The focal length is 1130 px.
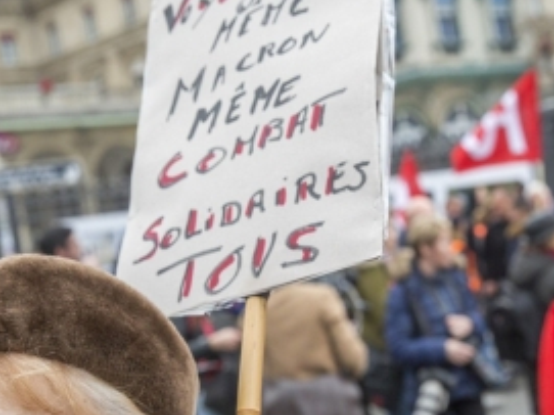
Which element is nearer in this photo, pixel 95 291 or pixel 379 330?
pixel 95 291

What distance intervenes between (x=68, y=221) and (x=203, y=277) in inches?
398

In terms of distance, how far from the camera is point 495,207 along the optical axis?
11.6 metres

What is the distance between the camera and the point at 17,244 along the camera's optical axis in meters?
10.7

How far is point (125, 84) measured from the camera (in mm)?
43236

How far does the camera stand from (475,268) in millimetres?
12535

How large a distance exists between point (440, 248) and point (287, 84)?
11.5 ft

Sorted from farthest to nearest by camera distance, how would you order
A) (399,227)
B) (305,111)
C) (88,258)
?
(399,227) → (88,258) → (305,111)

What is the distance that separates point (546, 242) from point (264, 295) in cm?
454

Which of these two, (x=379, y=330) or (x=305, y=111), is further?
(x=379, y=330)

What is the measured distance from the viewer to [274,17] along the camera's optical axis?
2.31 meters

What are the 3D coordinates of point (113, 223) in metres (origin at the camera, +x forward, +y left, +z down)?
(12.41, 1.77, 0.18)

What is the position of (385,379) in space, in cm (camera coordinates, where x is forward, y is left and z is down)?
(657, -63, 100)

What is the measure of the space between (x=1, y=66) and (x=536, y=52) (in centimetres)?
2294

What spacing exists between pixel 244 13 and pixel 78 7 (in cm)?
4599

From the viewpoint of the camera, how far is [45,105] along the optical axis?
3785cm

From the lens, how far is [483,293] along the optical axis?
11.4m

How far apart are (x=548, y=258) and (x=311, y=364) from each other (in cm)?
219

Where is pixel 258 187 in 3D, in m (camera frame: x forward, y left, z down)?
(2.17, 0.03, -0.04)

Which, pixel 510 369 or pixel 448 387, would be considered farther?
pixel 510 369

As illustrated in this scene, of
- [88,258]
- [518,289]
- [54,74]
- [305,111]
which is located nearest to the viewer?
[305,111]

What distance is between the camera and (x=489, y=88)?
4023 centimetres

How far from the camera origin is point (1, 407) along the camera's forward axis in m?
1.68
